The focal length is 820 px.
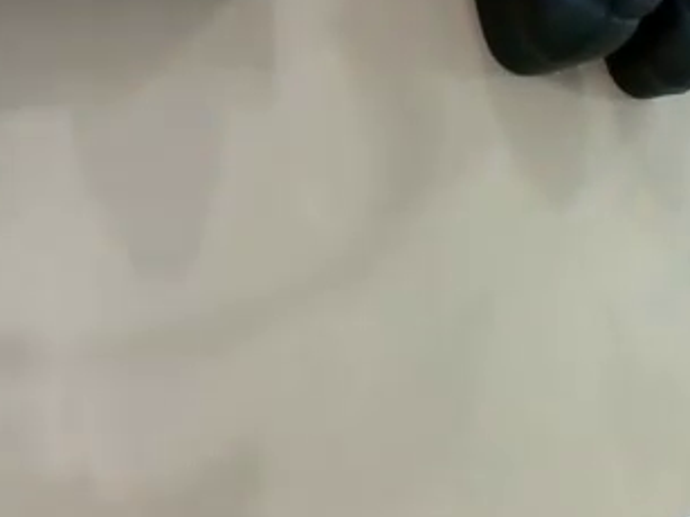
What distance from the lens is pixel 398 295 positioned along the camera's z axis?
0.428m

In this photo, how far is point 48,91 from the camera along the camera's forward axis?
1.180 feet

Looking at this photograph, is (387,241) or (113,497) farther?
(387,241)

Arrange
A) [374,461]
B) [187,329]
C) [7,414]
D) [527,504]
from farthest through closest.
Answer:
[527,504] → [374,461] → [187,329] → [7,414]

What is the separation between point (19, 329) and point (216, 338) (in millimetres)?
93

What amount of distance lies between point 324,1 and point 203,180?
0.124m

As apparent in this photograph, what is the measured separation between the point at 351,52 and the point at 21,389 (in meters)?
0.239

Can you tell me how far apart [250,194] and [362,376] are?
10.7 centimetres

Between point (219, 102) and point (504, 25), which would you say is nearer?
point (219, 102)

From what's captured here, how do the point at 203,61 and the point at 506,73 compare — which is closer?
the point at 203,61

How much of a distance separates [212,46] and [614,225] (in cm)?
27.7

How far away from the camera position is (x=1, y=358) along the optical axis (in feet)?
1.096

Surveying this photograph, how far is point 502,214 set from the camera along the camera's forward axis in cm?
46.7

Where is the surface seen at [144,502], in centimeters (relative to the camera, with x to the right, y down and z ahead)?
(-9.3, 10.7, 35.3)

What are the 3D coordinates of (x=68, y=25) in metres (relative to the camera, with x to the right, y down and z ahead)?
(-0.133, -0.112, 0.368)

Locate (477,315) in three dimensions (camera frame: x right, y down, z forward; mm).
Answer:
(73, 31, 449)

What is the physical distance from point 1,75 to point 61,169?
54 mm

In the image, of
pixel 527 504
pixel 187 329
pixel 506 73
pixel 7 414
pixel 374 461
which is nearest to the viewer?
pixel 7 414

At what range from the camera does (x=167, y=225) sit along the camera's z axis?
0.378 metres

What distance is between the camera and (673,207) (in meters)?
0.540

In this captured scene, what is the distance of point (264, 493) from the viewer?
379 mm

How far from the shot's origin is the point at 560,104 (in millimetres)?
502

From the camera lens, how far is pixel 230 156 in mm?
397
